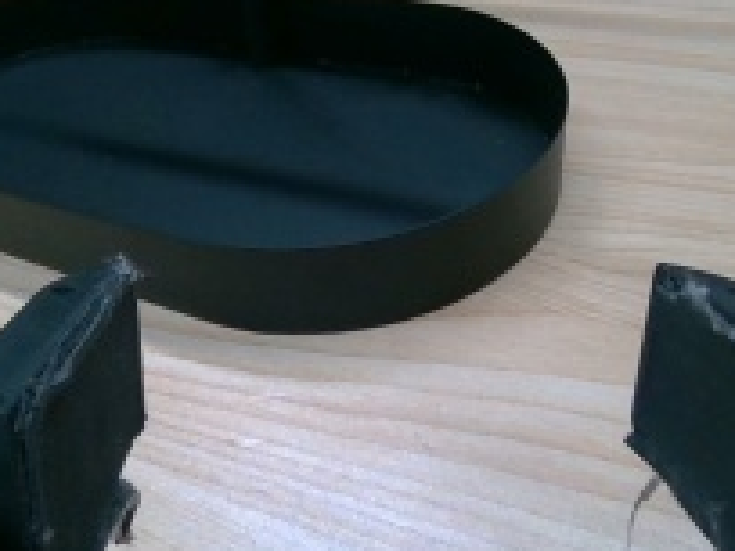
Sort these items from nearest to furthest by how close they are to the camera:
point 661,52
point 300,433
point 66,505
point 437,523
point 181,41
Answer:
point 66,505 < point 437,523 < point 300,433 < point 661,52 < point 181,41

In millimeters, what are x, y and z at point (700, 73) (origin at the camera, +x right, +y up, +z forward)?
(127, 77, 308)

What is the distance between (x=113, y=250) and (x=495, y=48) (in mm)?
154

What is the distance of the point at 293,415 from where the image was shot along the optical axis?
0.635 ft

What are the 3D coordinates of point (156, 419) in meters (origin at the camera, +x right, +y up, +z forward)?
(-0.054, -0.037, 0.196)

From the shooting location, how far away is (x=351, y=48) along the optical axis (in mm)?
325

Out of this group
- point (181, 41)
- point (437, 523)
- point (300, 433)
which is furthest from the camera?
point (181, 41)

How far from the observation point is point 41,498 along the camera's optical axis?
0.067 meters

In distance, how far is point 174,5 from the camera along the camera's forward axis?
0.355 metres

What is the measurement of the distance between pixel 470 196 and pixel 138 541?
145 mm

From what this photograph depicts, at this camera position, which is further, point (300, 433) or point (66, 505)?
point (300, 433)

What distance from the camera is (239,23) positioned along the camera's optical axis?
34.1 cm

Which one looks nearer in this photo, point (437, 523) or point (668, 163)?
point (437, 523)

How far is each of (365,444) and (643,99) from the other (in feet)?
0.605

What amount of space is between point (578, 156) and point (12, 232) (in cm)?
18.8

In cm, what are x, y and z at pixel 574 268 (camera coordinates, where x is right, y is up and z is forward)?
(5.9, 0.2, 22.7)

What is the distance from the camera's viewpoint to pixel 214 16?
346 millimetres

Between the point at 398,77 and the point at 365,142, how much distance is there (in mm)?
48

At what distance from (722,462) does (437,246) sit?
124mm

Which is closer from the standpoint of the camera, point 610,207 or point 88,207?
point 610,207

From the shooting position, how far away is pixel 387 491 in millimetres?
175

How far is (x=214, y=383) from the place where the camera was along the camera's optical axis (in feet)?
0.668

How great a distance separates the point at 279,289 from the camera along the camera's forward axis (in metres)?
0.205
